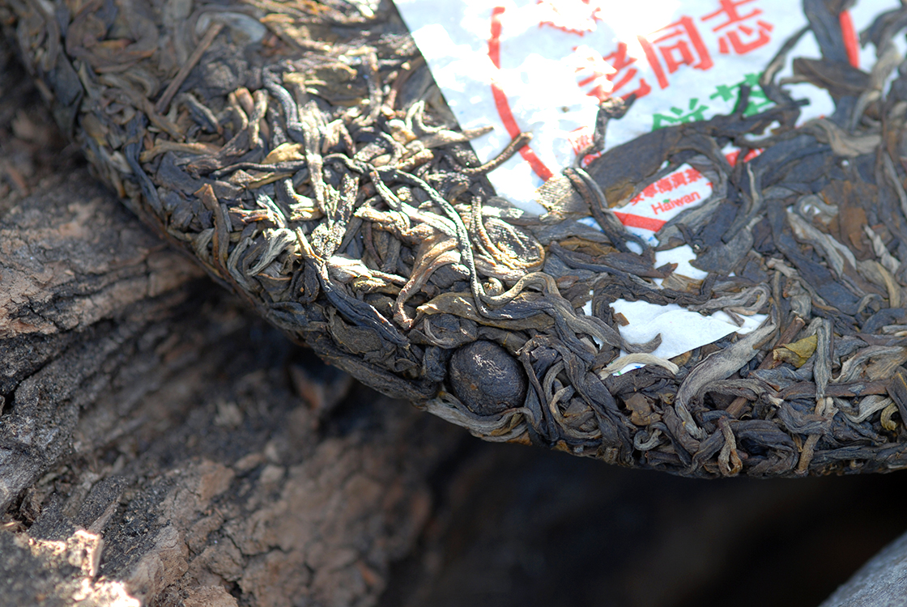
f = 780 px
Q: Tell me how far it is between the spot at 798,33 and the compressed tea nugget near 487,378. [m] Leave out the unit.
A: 0.070
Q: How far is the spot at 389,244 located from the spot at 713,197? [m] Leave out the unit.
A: 0.047
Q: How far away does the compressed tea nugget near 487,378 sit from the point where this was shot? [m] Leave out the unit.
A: 0.106
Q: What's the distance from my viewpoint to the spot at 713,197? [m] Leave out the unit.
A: 0.113
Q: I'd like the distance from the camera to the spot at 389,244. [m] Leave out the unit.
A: 0.109
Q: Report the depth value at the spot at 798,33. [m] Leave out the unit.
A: 0.116
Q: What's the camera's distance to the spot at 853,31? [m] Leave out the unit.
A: 0.116
